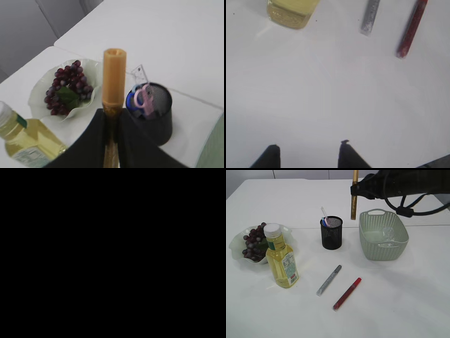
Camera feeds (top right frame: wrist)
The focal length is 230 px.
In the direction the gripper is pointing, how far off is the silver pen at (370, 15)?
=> 26.6 cm.
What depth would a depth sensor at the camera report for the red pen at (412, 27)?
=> 35.9 cm.
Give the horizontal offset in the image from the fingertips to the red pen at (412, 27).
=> 16.3 cm right.
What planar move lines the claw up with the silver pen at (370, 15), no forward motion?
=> 9.3 cm right, then 6.8 cm up.
